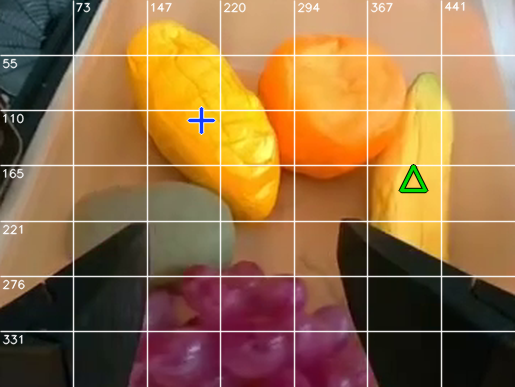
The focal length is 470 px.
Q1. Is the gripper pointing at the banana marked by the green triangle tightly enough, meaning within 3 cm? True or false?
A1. false

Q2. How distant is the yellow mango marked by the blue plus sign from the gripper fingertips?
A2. 11.0 cm

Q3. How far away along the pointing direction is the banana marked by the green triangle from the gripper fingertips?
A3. 10.3 cm

